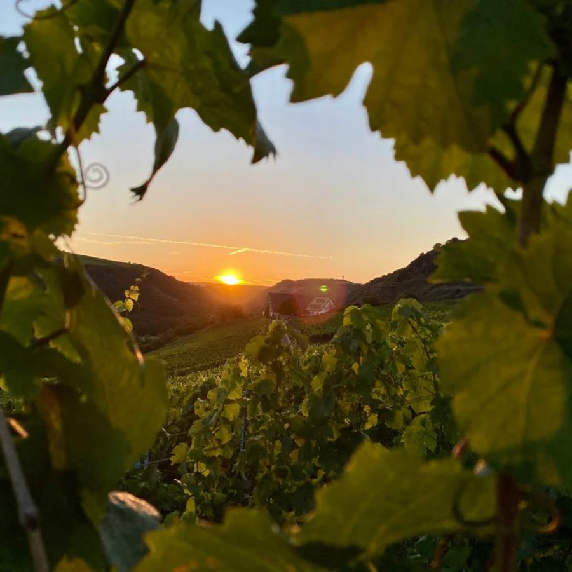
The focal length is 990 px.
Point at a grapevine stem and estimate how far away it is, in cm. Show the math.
Pixel: (542, 157)
Edge pixels: (522, 246), (560, 71)
Size in the image = √((560 − 522)² + (246 − 71)²) = 179 px
True size ≈ 10.8 cm
Depth = focal length × true size / size in the image = 990 × 10.8 / 179 = 59.7 cm
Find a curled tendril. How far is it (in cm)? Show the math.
Pixel: (460, 514)
Edge pixels: (455, 491), (480, 527)
Size in the image = √((480 − 455)² + (527 − 491)²) = 44 px
True size ≈ 2.6 cm
Depth = focal length × true size / size in the image = 990 × 2.6 / 44 = 58.5 cm
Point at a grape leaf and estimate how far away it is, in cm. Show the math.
Pixel: (108, 375)
Edge pixels: (65, 256), (138, 457)
Size in the image = √((138 − 65)² + (457 − 256)²) = 214 px
True size ≈ 13.1 cm
Depth = focal length × true size / size in the image = 990 × 13.1 / 214 = 60.6 cm
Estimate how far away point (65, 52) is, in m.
0.62
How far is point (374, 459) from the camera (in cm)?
58.7
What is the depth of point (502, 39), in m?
0.59
